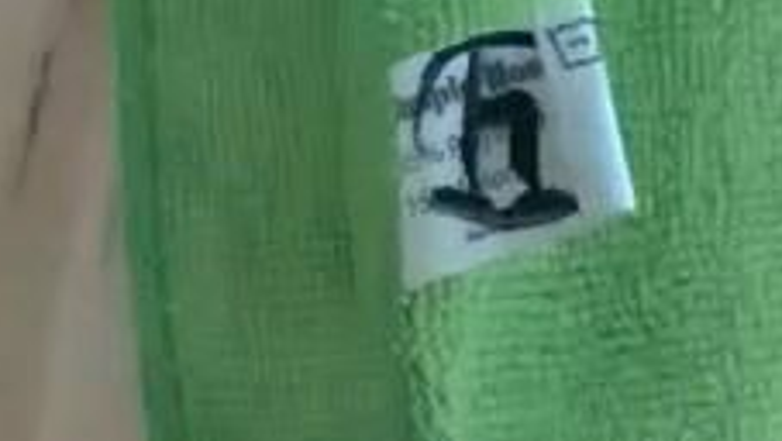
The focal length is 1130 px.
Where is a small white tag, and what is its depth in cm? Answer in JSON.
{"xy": [515, 180], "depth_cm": 13.0}
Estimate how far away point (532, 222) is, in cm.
13.0
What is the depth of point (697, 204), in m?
0.134
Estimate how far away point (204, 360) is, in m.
0.139
